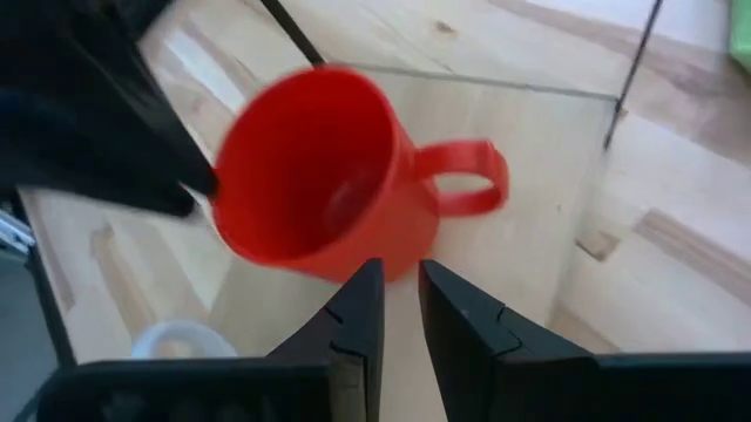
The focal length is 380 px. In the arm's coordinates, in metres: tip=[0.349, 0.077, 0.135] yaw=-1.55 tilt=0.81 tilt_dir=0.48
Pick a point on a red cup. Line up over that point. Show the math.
Red cup: pixel (317, 176)
Going straight down, the gripper lands at: (494, 312)
Gap right in the image ≈ -0.073 m
Gap up in the image ≈ 0.069 m
Image right, in the arm's axes = (cos(yaw), sin(yaw)) = (cos(-1.55), sin(-1.55)) = (0.021, -1.000)
Image up, in the arm's axes = (-sin(yaw), cos(yaw)) = (1.000, 0.021)
Move = gap right × image right + gap up × image up = -0.073 × (0.021, -1.000) + 0.069 × (1.000, 0.021) = (0.067, 0.074) m
New position = tip + move = (0.349, 0.077) + (0.067, 0.074) = (0.416, 0.151) m
Distance to move = √(0.067² + 0.074²) = 0.100 m
Lined up before the move (within 0.02 m)? 0.100 ≥ 0.02, so no
